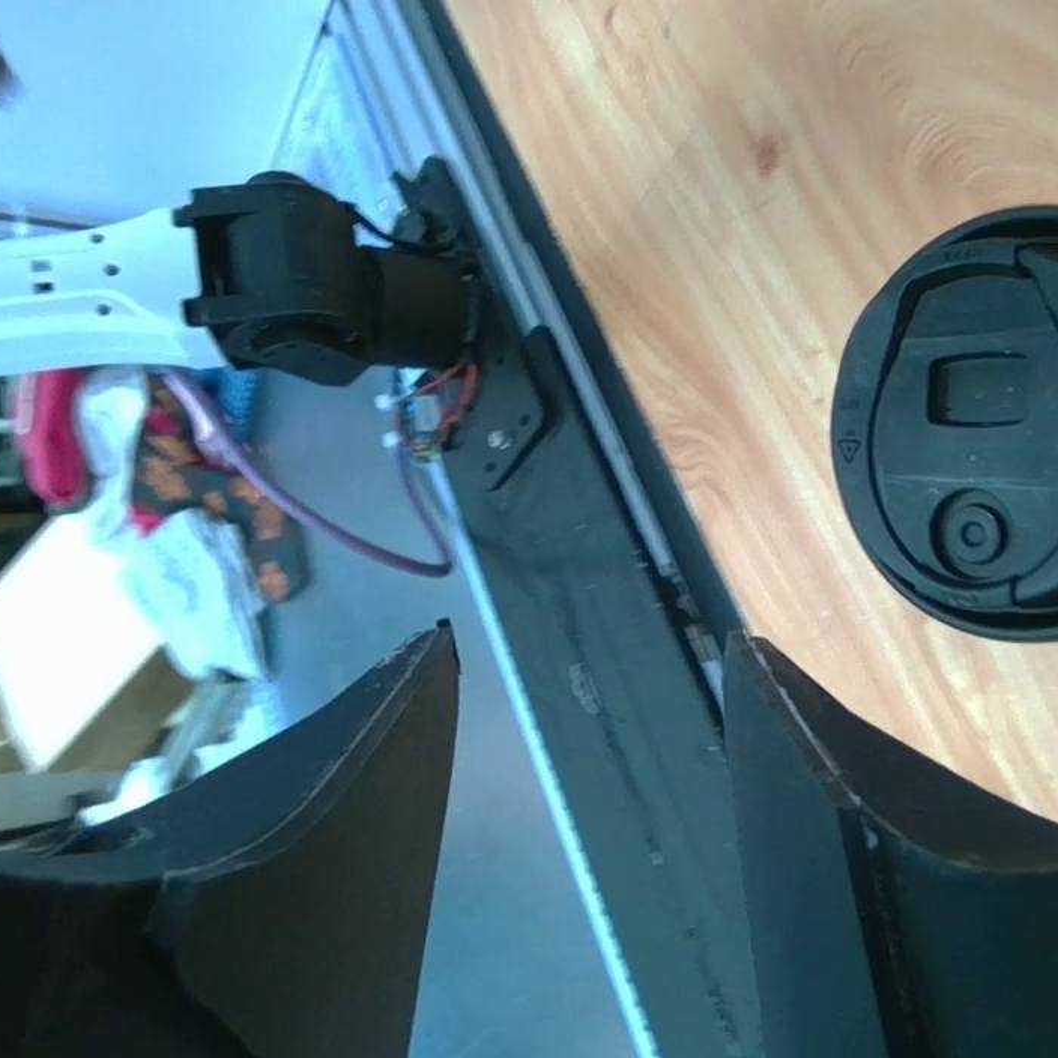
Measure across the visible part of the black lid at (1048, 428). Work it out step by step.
True size ≈ 8.7 cm
Endpoints: (1048, 208), (1048, 639)
Size in pixels = 639 - 208 = 431 px
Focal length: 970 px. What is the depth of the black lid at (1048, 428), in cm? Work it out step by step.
Depth = focal length * true size / size in pixels = 970 * 8.7 / 431 = 19.6 cm
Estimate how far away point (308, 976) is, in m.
0.075
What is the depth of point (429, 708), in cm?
12.6
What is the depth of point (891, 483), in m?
0.212
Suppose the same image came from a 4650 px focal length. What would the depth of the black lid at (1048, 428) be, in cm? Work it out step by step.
Depth = focal length * true size / size in pixels = 4650 * 8.7 / 431 = 93.9 cm
